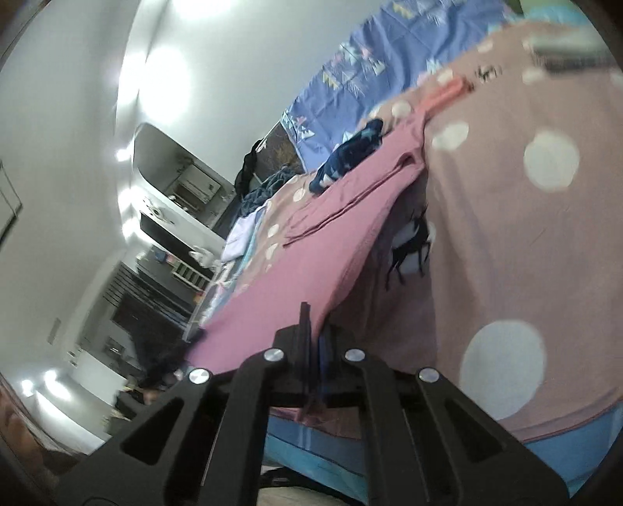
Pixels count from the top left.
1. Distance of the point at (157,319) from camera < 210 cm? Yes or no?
No
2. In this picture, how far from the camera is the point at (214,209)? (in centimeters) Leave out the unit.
394.9
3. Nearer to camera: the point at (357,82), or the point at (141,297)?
point at (357,82)
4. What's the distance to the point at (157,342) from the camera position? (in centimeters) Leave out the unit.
39.2
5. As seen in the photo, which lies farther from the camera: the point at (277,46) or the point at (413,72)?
point at (277,46)
